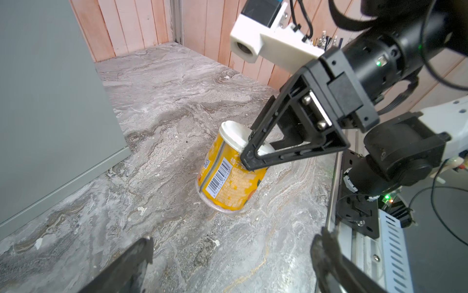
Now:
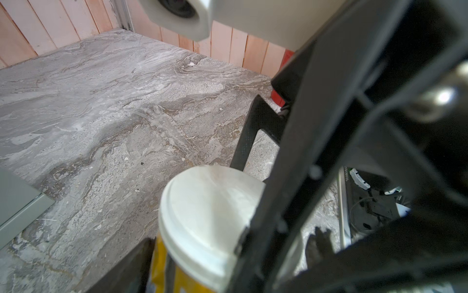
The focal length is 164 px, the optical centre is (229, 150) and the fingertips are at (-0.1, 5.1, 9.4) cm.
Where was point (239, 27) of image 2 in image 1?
[271, 60]
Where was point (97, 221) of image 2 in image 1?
[157, 171]
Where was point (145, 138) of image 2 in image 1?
[189, 125]
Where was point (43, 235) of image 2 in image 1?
[125, 172]
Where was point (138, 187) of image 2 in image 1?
[183, 156]
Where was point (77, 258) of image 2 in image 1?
[144, 190]
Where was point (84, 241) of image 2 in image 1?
[148, 181]
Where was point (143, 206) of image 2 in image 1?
[186, 168]
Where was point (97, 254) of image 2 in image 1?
[156, 190]
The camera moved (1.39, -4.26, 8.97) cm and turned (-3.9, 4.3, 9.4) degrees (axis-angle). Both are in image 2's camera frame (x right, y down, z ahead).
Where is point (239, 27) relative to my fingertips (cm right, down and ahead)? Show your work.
Same point in image 1: (271, 60)
Lens distortion: small, but non-square pixels can throw off triangulation
Estimated depth ≈ 8.5 cm
Right of the camera ≈ 0.6 cm
Down from the camera ≈ -5.9 cm
From the fingertips = (right, down, depth) - fingertips = (0.6, -5.9, 8.5) - (-0.1, 5.1, 9.4) = (0.7, -11.0, -0.9) cm
Between the fingers? no
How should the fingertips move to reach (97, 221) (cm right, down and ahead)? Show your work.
Same point in image 1: (157, 171)
Lens distortion: small
Without the rotation = (157, 171) rotated by (3.9, -4.3, -9.4) degrees = (146, 173)
Shift in x = 146 - 97 = 49 px
Pixels from centre = 146 - 229 = -83 px
Depth = (focal length * move right - pixels from centre * move ahead) / shift = (164 * 1.39 - (-83) * 8.97) / 49 = (227.96 - (-744.51)) / 49 = 972.47 / 49 = 19.8 cm
Right of the camera ≈ -15.9 cm
Down from the camera ≈ 8.0 cm
From the fingertips = (right, down, depth) - fingertips = (-15.9, 8.0, 19.8) - (-0.1, 5.1, 9.4) = (-15.8, 2.9, 10.4) cm
Between the fingers? no
